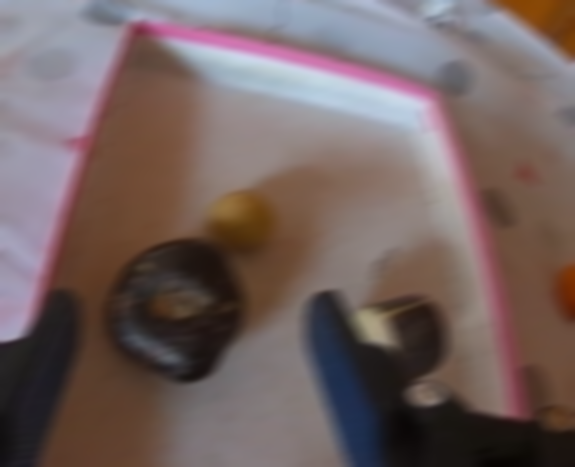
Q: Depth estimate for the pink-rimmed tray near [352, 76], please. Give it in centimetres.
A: 27cm
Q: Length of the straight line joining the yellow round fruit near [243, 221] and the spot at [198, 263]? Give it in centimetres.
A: 4cm
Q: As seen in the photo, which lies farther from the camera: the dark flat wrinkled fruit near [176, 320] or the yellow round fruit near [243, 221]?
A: The yellow round fruit
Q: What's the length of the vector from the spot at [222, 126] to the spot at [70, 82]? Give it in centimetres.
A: 9cm
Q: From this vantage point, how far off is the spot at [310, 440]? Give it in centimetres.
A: 17cm
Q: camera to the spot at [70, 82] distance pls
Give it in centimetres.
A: 23cm
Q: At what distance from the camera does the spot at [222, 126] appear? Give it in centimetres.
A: 24cm
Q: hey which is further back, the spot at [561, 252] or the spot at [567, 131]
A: The spot at [567, 131]
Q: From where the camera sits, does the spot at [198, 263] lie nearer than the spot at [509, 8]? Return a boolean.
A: True
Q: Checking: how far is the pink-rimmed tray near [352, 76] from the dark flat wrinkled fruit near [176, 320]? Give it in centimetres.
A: 18cm
